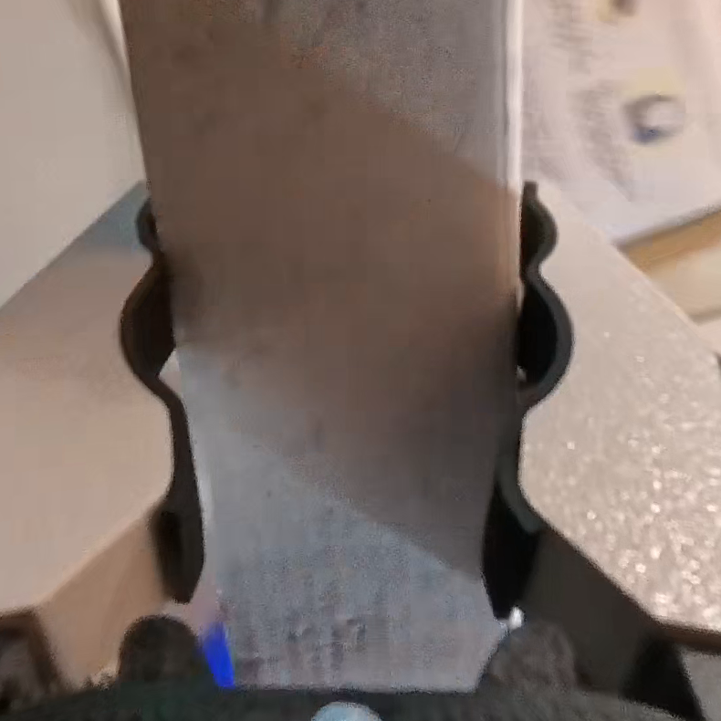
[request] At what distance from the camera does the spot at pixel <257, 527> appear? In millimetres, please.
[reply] 127 mm
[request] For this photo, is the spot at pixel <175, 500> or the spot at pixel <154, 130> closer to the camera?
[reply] the spot at pixel <175, 500>
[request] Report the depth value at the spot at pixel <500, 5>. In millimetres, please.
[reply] 84 mm
